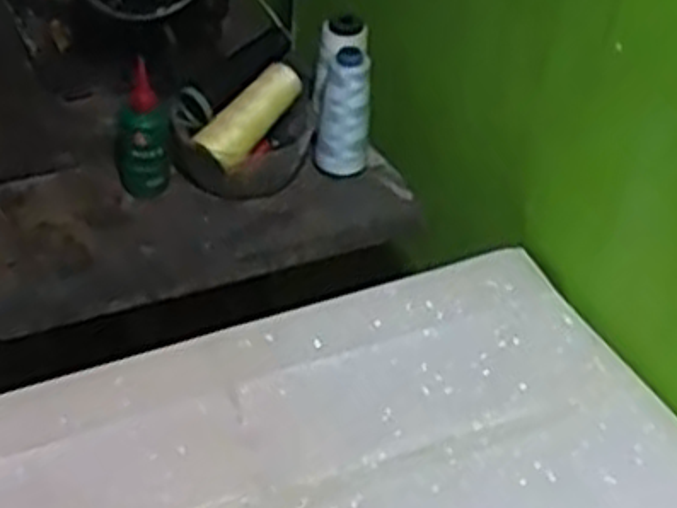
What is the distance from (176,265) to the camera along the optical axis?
3.019 ft

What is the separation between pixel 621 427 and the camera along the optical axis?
80.5 cm

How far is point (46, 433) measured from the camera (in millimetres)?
740

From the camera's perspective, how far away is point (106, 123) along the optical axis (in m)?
0.985

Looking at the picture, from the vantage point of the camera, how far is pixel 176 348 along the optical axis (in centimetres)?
82.2

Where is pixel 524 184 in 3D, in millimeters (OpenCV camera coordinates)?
(153, -57, 938)

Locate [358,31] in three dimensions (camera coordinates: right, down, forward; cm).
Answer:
(1.8, -19.8, 101.0)

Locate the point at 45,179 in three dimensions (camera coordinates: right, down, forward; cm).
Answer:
(-25.5, -6.5, 96.5)

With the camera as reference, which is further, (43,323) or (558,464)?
(43,323)

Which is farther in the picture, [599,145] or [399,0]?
[399,0]

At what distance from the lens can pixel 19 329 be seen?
2.810 ft

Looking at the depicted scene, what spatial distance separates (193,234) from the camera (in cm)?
93.6

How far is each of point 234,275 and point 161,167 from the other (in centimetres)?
11.9

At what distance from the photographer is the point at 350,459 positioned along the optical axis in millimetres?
760

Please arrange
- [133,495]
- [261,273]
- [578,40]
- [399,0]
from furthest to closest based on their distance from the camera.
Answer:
[399,0] > [261,273] > [578,40] > [133,495]

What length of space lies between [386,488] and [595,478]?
0.144 metres

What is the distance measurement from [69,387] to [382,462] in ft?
0.740

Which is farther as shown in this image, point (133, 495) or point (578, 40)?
point (578, 40)

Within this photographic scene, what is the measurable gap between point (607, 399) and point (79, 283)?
421mm

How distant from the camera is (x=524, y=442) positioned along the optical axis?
2.561ft

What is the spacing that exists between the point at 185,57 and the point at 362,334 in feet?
1.325

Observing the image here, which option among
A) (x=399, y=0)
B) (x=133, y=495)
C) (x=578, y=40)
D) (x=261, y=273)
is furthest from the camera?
(x=399, y=0)

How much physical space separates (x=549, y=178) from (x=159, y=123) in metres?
0.330
